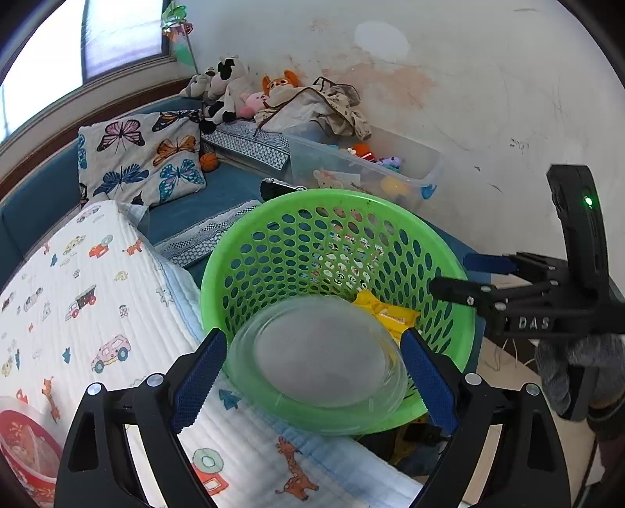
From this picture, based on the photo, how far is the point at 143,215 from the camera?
0.368 meters

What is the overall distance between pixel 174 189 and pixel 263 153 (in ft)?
1.205

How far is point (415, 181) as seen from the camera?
0.481 meters

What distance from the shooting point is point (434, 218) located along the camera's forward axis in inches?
30.92

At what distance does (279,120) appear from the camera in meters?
0.760

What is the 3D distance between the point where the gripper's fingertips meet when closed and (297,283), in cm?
26.2

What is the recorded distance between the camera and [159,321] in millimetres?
175

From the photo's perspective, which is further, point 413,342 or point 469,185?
point 469,185

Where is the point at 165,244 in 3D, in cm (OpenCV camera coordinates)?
(-45.9, -6.8, 65.0)

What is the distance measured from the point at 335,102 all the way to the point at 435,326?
734 millimetres

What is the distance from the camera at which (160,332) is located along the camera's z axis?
6.61 inches

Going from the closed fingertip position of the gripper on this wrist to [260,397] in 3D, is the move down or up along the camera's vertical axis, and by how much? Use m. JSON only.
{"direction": "down", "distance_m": 0.055}

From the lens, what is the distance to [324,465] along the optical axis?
11.7cm

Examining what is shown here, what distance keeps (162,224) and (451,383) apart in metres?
0.873

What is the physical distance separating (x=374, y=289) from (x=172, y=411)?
34.6 centimetres

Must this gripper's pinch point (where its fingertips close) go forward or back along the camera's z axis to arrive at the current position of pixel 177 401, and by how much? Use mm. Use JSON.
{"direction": "back", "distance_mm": 68}

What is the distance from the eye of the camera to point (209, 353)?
0.309ft

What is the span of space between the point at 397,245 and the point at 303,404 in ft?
0.772

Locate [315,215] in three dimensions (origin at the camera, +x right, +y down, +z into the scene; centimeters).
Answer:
(0.4, -6.6, 30.8)

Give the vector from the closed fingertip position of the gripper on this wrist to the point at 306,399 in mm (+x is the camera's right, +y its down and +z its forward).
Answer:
(-3, 59, 20)

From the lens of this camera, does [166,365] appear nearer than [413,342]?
No

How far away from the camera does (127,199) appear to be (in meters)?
0.691

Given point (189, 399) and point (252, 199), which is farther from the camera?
point (252, 199)

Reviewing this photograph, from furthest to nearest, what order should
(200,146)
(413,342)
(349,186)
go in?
(200,146) > (349,186) > (413,342)

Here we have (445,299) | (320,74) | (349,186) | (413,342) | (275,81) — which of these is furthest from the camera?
(275,81)

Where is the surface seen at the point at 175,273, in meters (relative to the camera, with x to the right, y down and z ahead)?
(-0.141, 0.008, 0.221)

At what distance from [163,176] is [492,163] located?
1159mm
